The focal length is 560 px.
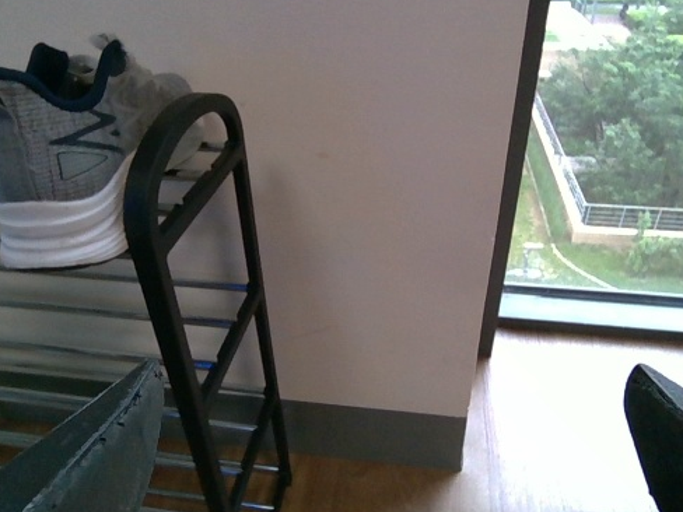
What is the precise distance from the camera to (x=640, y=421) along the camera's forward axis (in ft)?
0.309

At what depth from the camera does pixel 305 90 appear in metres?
0.513

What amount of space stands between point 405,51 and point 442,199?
15.0 cm

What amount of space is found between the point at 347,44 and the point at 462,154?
14.8 centimetres

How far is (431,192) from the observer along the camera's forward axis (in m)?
0.555

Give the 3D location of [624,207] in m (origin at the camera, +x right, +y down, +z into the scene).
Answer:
(0.524, -0.089, 1.018)

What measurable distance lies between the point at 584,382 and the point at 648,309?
0.934 ft

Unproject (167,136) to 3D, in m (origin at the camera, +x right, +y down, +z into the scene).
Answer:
(-0.111, -0.076, 0.355)

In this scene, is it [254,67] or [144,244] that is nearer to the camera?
[144,244]

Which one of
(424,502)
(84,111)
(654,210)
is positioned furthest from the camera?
(654,210)

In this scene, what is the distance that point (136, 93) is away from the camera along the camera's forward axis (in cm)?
36.5

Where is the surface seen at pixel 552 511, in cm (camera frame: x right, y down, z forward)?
(29.1, 35.3, 76.2)

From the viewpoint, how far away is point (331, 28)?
0.481 metres

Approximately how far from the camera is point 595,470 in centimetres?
81.4

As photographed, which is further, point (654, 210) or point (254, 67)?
point (654, 210)

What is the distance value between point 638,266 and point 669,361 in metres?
0.192

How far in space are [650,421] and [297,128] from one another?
0.474 metres

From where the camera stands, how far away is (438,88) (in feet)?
1.636

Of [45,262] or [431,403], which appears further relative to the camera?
[431,403]

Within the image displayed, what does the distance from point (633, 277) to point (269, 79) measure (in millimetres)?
907

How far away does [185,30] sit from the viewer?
1.624 feet

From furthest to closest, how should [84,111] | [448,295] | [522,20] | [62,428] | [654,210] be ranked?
[654,210] > [448,295] > [522,20] > [84,111] > [62,428]

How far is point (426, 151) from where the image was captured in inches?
20.96
